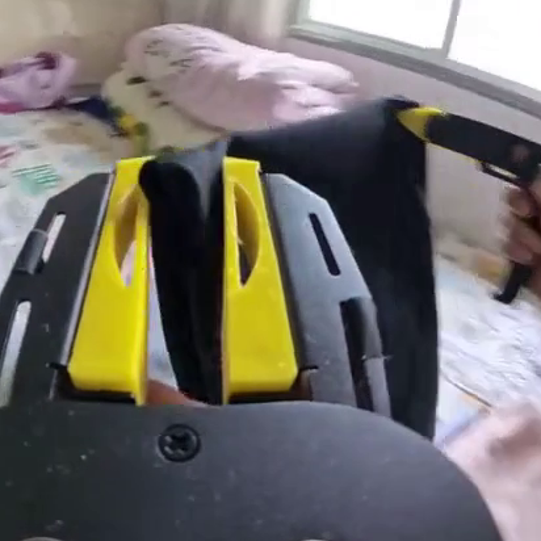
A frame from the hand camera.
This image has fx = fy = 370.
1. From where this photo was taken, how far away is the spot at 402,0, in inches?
The camera is 56.5 inches from the spot at 402,0.
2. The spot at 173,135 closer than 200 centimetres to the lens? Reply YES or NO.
YES
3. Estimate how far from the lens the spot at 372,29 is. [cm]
I'd say 158.3 centimetres.
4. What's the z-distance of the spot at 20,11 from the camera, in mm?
1241 millimetres.
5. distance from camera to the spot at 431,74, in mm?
Roughly 1381 millimetres from the viewpoint.
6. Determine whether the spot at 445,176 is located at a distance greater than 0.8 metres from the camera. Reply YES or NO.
YES
